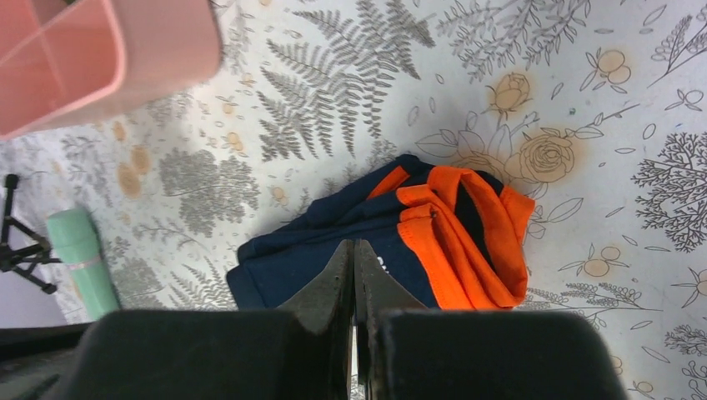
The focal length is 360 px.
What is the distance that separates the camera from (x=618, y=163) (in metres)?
0.178

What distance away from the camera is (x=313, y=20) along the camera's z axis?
0.231 meters

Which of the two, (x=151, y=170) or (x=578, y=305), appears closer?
(x=578, y=305)

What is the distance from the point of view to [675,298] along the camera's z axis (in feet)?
0.601

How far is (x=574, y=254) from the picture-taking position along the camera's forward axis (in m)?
0.200

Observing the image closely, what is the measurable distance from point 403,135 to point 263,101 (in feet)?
0.374

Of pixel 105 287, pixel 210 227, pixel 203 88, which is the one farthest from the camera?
pixel 105 287

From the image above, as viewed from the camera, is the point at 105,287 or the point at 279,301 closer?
the point at 279,301

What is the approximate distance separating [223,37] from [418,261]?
0.714 feet

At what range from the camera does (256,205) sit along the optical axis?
30.8cm

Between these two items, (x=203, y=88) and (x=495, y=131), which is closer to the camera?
(x=495, y=131)

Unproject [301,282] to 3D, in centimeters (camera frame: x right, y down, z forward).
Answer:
(-4.0, 5.7, 26.2)

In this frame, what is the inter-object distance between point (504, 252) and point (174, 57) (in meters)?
0.241

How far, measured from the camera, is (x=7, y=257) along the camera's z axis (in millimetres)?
486

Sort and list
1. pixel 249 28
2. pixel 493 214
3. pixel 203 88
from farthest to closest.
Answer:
pixel 203 88 → pixel 249 28 → pixel 493 214

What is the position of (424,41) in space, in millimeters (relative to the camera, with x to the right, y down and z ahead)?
(38, -92, 203)

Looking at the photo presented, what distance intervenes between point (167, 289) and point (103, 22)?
0.938 feet

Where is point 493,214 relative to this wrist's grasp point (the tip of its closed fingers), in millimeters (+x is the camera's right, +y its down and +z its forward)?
(77, -12, 51)

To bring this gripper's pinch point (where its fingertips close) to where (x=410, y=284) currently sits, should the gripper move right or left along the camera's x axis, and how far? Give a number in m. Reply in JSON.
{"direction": "right", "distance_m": 0.034}

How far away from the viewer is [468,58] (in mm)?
195

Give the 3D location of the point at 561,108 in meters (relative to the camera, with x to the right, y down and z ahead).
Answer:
(0.104, -0.049, 0.182)

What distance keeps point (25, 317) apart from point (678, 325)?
89.8 centimetres

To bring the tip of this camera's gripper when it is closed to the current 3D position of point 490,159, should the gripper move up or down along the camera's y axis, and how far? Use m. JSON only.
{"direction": "up", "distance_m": 0.044}

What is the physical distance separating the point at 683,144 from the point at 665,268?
63 millimetres

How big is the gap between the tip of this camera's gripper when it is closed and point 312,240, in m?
0.110

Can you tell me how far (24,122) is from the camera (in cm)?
31.1

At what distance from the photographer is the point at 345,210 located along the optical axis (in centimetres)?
24.5
